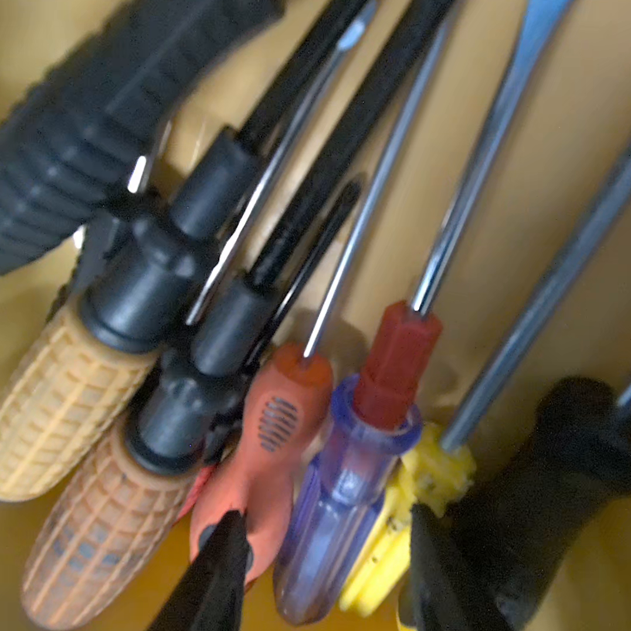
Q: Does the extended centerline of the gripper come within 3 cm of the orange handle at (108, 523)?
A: no
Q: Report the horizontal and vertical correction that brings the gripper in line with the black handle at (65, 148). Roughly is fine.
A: left 5 cm; up 8 cm
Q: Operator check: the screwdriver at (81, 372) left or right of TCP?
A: left
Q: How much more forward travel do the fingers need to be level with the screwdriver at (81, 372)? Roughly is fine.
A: 1 cm
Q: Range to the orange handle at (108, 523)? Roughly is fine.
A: 9 cm
